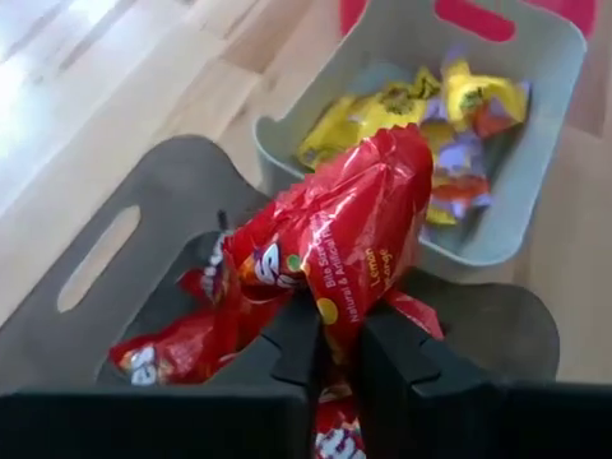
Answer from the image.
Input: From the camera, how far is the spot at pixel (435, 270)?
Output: approximately 0.19 m
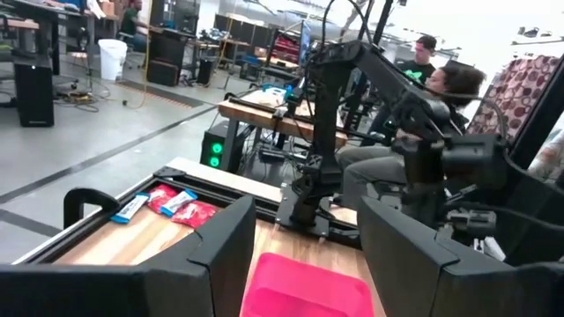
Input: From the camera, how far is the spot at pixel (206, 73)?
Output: approximately 5.39 m
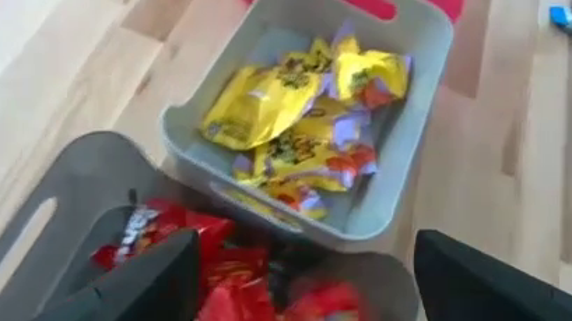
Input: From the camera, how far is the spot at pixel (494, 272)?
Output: approximately 0.08 m
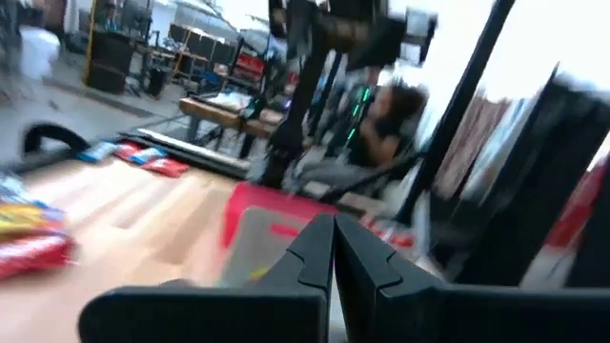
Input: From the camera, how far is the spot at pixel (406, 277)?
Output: approximately 0.06 m
